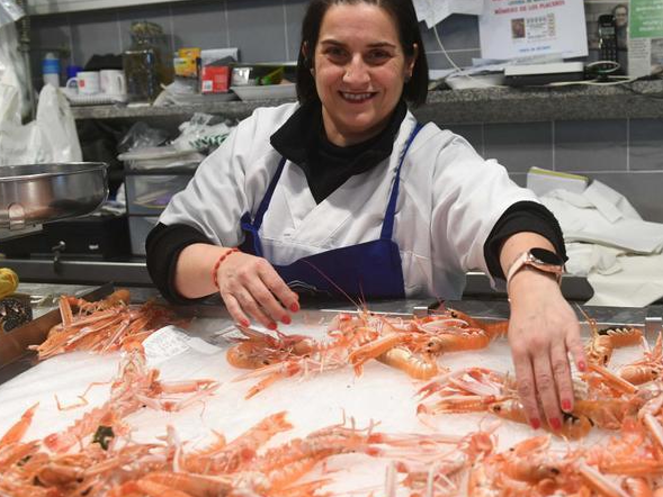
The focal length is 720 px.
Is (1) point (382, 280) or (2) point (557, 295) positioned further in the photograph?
(1) point (382, 280)

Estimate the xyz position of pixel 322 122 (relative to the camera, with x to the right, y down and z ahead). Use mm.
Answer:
(-25, -370, 2106)

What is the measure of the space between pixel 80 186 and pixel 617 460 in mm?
1138

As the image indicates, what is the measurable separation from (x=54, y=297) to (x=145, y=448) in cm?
90

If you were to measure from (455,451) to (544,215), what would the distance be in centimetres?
74

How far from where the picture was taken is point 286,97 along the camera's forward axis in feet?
10.8

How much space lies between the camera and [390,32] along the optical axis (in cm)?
185

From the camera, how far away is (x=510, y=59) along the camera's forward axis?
129 inches

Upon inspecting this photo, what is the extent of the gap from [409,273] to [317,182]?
37 centimetres

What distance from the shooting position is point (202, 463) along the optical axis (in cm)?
102

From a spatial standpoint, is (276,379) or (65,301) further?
(65,301)

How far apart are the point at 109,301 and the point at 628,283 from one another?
181 cm

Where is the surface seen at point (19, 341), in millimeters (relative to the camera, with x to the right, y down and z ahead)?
(-666, 199, 1604)

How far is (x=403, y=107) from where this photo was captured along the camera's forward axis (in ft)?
6.72

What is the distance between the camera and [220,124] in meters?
3.50

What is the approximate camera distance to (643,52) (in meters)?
2.97

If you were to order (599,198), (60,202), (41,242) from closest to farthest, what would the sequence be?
(60,202), (599,198), (41,242)

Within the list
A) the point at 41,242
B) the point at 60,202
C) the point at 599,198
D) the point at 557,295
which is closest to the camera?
the point at 557,295

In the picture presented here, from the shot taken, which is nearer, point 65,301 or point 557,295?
point 557,295

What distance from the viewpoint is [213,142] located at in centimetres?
337

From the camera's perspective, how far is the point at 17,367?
5.07 ft

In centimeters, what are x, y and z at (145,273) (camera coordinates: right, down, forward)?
(-88, 12, 351)

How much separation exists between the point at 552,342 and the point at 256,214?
1.20 m
